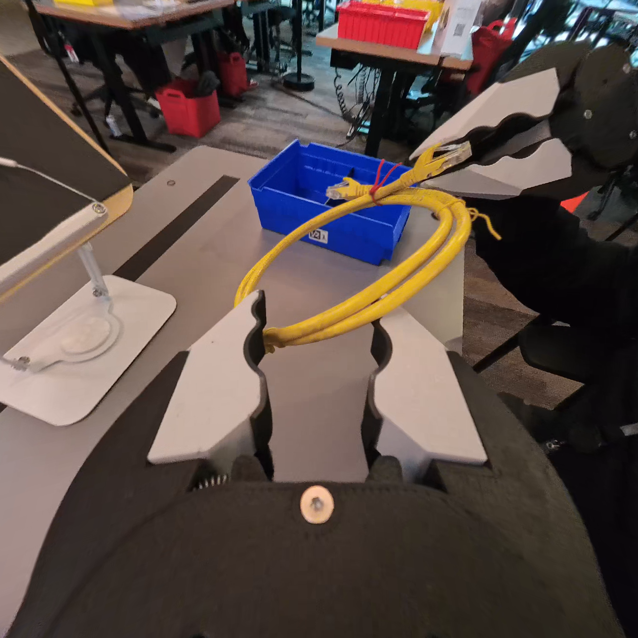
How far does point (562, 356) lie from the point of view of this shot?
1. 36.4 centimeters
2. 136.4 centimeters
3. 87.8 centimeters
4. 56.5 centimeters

1

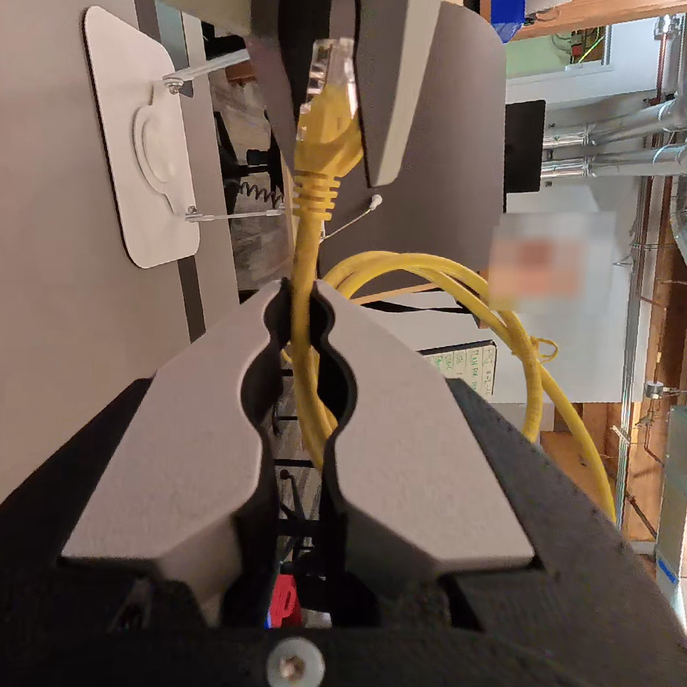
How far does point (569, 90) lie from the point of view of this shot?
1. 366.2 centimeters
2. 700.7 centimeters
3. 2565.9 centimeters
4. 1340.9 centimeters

1

